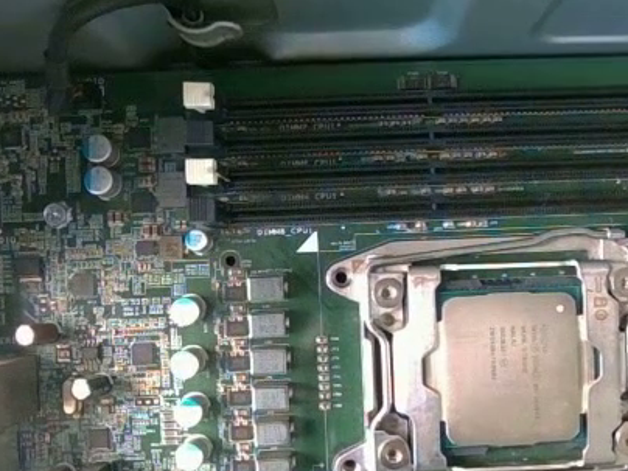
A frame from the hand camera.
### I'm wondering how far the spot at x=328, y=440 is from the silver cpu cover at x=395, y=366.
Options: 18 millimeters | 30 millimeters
30 millimeters

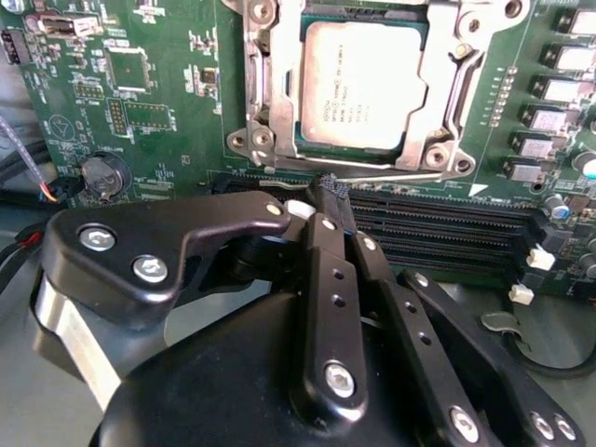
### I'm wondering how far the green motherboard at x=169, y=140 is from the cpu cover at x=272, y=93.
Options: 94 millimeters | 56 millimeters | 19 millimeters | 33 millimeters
56 millimeters

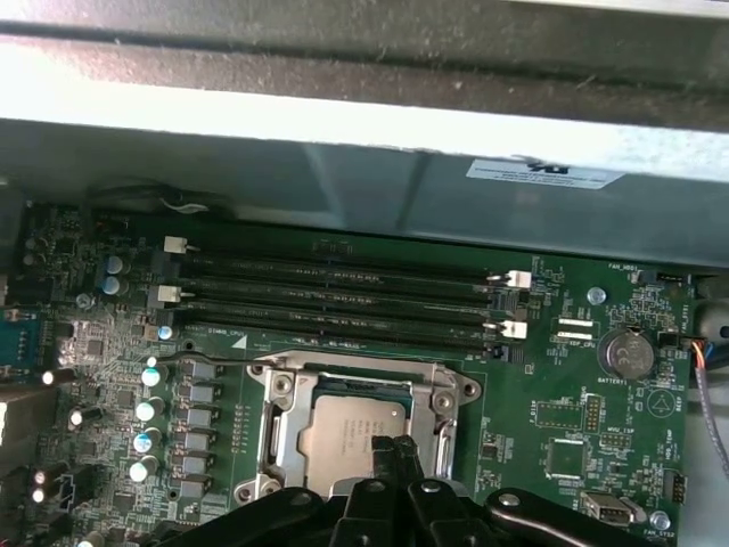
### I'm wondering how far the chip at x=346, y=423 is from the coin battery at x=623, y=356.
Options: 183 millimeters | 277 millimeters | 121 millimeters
121 millimeters

